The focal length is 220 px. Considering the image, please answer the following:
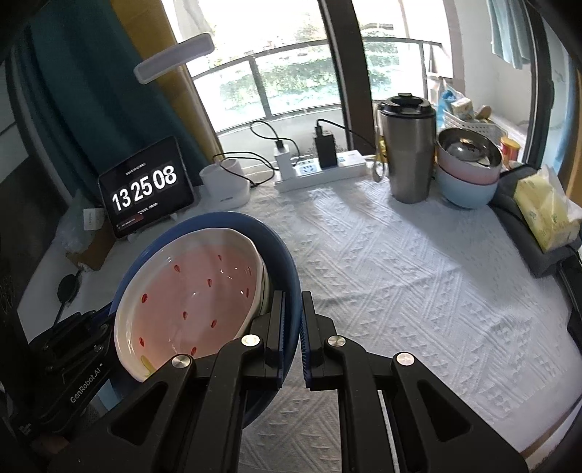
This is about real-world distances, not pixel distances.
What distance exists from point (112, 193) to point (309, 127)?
5.457 ft

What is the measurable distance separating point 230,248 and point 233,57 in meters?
1.859

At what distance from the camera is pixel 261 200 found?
0.436m

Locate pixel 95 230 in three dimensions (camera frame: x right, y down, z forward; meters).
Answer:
(-0.465, -0.018, 0.394)

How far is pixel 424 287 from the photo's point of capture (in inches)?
8.89

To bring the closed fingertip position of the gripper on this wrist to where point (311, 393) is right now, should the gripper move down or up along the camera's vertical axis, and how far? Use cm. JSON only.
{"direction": "down", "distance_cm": 11.6}

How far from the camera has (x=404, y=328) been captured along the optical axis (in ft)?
0.664

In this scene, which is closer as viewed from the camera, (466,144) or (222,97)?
(466,144)

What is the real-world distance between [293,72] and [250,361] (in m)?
1.917

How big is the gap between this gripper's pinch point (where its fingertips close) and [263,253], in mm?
32

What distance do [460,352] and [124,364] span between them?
28.9 cm

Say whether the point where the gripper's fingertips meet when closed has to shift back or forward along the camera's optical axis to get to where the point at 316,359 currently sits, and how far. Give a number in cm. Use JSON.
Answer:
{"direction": "back", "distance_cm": 5.7}

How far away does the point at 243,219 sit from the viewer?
0.507ft

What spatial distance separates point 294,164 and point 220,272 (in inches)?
13.56

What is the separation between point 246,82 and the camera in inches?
58.10

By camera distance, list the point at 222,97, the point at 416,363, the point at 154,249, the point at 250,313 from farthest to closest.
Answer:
the point at 222,97
the point at 154,249
the point at 250,313
the point at 416,363

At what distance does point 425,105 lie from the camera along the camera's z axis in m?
0.221

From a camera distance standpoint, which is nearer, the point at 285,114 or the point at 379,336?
the point at 379,336

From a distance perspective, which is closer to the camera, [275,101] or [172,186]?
[172,186]

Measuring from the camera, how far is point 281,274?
0.122 metres

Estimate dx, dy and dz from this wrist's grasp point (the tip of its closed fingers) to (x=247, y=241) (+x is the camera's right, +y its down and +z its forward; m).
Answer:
(-0.025, -0.035, 0.006)

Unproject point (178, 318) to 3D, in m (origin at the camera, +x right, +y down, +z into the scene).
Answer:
(-0.091, 0.067, 0.162)

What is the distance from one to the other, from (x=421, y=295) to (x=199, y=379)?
0.244m

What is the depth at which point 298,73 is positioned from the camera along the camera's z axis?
4.702 ft

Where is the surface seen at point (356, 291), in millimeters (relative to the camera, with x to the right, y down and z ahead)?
(81, 63, 252)

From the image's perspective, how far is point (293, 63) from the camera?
1365mm

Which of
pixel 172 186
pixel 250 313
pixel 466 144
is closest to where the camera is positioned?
pixel 250 313
